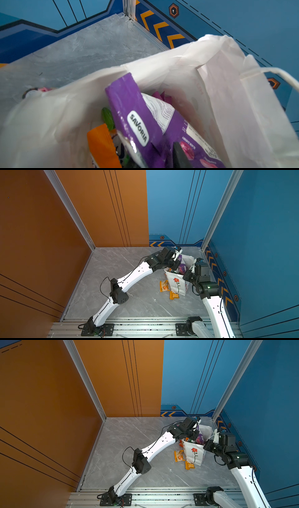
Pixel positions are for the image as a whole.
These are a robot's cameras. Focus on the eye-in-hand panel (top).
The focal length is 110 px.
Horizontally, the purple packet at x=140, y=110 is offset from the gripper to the left.
